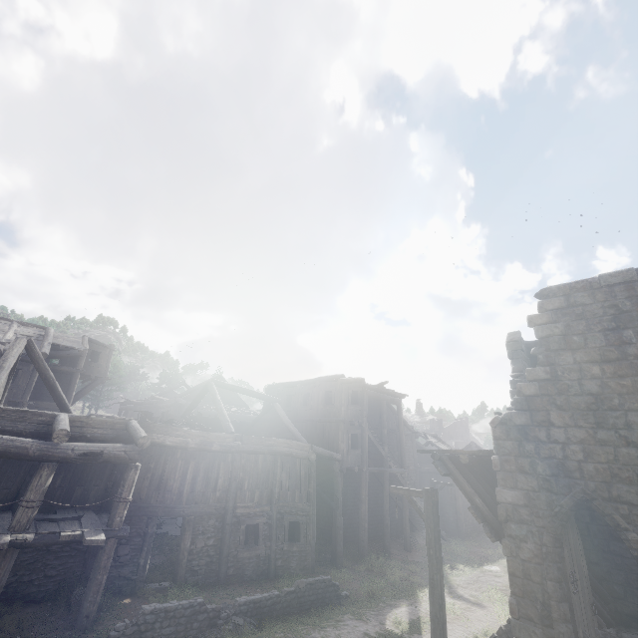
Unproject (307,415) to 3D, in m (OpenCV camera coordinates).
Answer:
(-0.83, 6.99, 23.17)

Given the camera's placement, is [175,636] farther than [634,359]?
Yes

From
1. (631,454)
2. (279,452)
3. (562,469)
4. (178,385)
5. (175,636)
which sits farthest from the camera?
(178,385)

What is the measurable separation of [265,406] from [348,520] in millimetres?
10669

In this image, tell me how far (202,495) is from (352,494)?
12.5m

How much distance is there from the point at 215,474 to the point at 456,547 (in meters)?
19.8

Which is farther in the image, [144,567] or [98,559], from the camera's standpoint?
[144,567]

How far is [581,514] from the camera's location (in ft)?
38.5

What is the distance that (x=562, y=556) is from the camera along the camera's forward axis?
801 cm

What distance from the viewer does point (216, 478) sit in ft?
46.7

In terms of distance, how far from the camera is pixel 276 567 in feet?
48.8

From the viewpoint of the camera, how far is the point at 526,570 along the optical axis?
26.8 ft

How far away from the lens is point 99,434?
11.8 m

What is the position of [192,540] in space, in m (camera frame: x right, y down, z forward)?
(-5.11, 9.00, 12.94)

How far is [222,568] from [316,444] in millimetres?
9331

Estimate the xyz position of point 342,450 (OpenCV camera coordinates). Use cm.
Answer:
(147, 823, 2002)

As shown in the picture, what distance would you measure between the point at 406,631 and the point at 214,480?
29.5ft

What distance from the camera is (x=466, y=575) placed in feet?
59.6

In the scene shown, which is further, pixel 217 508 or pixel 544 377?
pixel 217 508

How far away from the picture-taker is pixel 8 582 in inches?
374

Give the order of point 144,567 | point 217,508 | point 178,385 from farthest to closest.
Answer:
1. point 178,385
2. point 217,508
3. point 144,567

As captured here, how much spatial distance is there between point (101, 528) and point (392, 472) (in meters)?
18.2

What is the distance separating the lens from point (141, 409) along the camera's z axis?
36.9 metres
